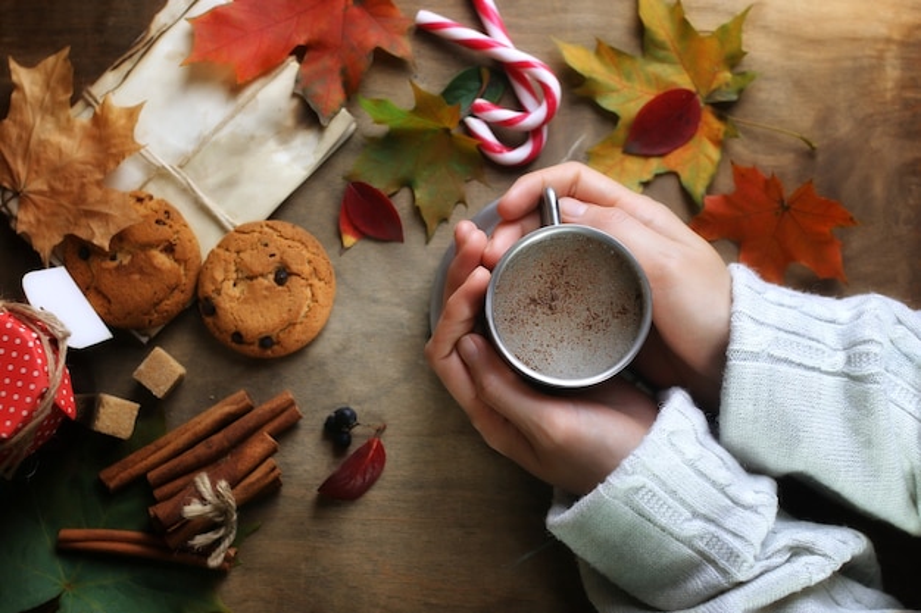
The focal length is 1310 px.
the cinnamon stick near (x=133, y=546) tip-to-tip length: 8.8 centimetres
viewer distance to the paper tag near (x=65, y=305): 64.6 centimetres
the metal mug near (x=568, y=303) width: 8.8 centimetres
